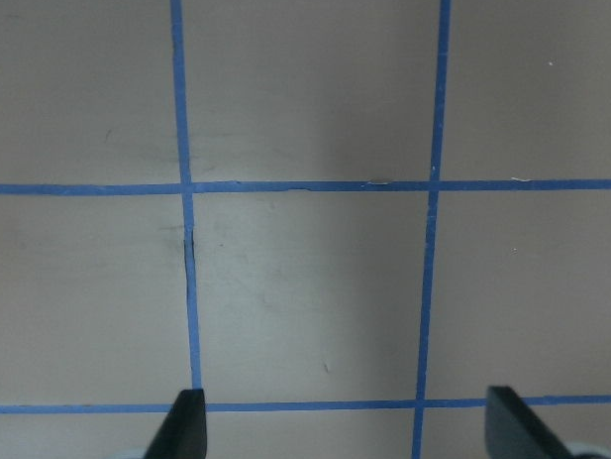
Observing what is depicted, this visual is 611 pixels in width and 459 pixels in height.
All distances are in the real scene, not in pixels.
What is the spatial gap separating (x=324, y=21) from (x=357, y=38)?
0.034 meters

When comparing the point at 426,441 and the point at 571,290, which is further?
the point at 426,441

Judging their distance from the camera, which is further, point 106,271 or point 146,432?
point 146,432

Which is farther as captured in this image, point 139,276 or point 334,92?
point 139,276

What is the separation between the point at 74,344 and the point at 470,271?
0.415m

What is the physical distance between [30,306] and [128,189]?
0.161m

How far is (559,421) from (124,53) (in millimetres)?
591

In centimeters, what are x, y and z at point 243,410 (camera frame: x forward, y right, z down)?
(49.7, -6.8, 19.7)

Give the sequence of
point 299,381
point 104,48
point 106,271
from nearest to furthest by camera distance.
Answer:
point 104,48
point 106,271
point 299,381

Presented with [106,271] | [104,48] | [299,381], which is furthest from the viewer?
[299,381]

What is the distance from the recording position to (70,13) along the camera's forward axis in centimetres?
40.7

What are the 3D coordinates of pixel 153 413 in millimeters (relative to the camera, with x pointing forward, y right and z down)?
(495, -164, 199)

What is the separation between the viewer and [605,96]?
1.420 feet

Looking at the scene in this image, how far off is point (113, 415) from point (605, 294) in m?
0.539

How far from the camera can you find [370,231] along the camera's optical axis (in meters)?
0.456

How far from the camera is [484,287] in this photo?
472 mm

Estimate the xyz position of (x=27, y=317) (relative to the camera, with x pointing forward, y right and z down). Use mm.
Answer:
(468, -284, 90)

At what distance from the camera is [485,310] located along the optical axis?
477 mm

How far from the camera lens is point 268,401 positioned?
495 millimetres

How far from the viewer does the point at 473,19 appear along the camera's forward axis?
1.362ft

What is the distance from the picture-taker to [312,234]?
1.494 ft

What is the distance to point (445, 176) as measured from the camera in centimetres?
44.6

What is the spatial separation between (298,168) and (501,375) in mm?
313
